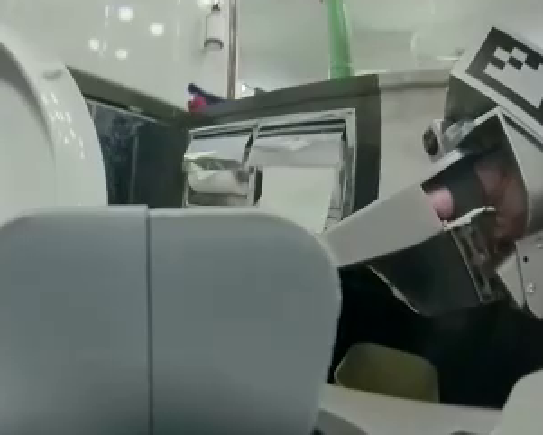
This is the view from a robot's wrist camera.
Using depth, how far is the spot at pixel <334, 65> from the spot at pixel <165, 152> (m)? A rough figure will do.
about 0.37 m

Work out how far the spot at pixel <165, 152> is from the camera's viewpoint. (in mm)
about 561 mm

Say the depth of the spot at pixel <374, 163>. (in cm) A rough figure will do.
about 38 cm

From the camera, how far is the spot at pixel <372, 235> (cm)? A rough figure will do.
about 16 cm

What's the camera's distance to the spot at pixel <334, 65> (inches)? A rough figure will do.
about 17 in

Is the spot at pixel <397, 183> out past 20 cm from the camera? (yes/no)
yes

